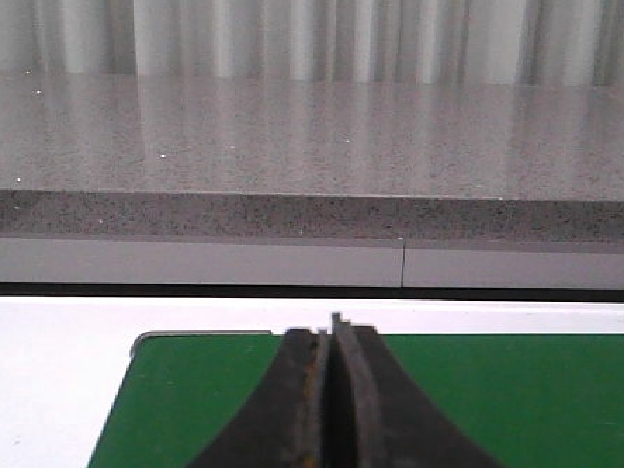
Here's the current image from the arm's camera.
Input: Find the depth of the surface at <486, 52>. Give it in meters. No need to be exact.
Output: 1.14
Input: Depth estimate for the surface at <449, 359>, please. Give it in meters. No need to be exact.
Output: 0.39
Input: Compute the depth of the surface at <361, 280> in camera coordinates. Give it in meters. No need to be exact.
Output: 0.61
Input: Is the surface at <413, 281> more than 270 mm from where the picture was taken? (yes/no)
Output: yes
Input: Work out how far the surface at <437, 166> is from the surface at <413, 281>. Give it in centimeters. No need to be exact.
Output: 12
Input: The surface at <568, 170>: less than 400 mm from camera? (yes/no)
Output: no
